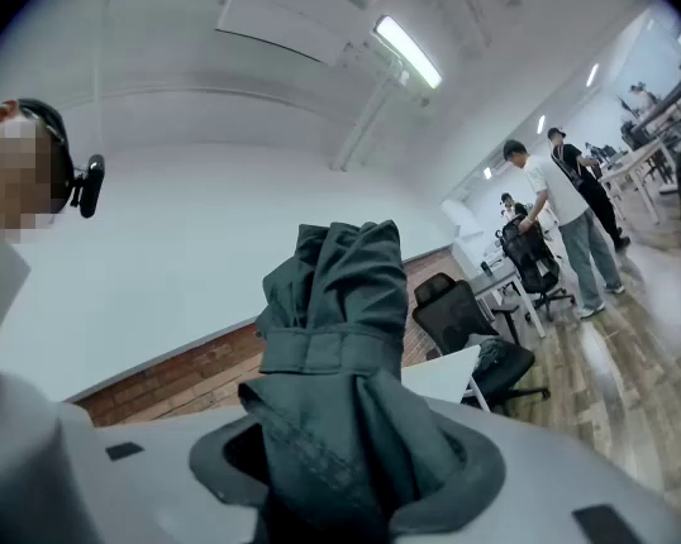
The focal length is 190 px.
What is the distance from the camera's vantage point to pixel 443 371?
0.743 metres

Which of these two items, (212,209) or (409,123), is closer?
(212,209)

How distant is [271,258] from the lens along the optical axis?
102.7cm

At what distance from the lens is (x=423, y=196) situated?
3.175 meters

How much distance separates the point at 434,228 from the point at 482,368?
2.269 meters

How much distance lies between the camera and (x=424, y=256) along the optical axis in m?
2.268

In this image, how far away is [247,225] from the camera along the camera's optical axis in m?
1.075

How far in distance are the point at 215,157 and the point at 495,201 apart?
536.4 centimetres

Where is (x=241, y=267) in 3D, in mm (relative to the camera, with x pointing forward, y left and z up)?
(908, 498, 30)

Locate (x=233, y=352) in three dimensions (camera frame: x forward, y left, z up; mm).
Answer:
(777, 502, -362)

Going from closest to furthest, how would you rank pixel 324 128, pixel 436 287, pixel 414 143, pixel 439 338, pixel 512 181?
pixel 439 338, pixel 436 287, pixel 324 128, pixel 414 143, pixel 512 181

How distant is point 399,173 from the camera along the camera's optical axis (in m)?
3.317

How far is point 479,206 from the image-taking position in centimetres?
403.4

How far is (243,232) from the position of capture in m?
1.036

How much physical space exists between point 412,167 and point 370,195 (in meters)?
1.689

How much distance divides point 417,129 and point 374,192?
5.473 ft

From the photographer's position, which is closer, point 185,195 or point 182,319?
point 182,319

